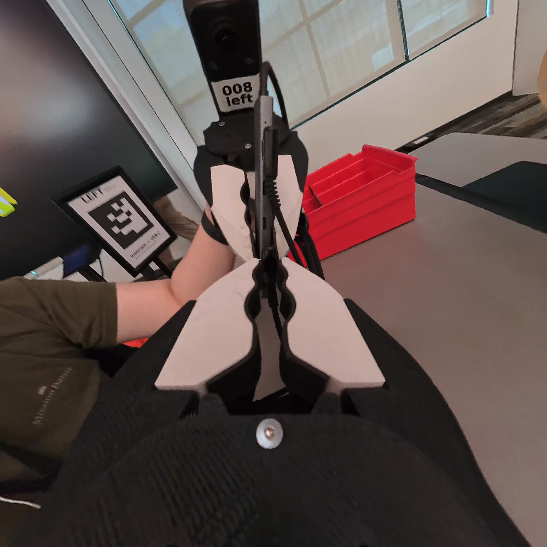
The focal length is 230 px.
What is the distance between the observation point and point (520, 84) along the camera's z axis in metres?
2.29

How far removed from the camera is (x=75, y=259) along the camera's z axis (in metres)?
1.48

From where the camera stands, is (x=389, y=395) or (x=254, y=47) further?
(x=254, y=47)

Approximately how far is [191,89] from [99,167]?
5.408ft

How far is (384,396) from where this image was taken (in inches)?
2.41

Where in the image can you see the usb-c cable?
(272, 296)

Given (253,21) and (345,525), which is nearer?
(345,525)

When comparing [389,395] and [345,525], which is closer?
[345,525]

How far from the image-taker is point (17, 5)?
91.7cm

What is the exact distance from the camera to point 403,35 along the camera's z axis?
2163mm

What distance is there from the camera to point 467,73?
7.510ft

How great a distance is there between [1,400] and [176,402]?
15.27 inches

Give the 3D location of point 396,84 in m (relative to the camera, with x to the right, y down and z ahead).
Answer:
(1.240, -1.903, 2.310)

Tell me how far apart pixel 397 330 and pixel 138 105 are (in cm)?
274.2

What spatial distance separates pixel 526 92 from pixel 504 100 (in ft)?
0.55

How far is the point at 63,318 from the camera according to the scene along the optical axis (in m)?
0.34

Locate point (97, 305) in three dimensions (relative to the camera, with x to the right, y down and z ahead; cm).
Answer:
(-28.1, 5.2, 36.6)

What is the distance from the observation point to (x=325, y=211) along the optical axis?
0.37 m
